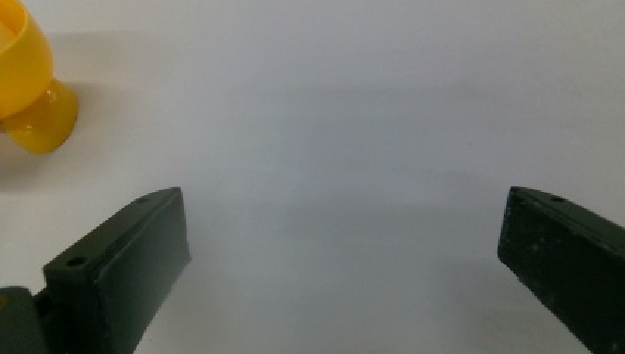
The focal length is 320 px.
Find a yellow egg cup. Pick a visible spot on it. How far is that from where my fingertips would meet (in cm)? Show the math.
Where the fingertips would meet: pixel (337, 195), depth ≈ 11.2 cm
Yellow egg cup: pixel (37, 99), depth ≈ 16.5 cm
Forward = object depth − fingertip depth = 16.5 − 11.2 = 5.3 cm
Right of the fingertips ≈ -15.1 cm
Down from the fingertips ≈ -4.7 cm
Total distance = √(forward² + right² + down²) = √(5.3² + (-15.1)² + (-4.7)²) = 16.7 cm
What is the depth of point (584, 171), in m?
0.135
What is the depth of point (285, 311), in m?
0.125
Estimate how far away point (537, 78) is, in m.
0.160
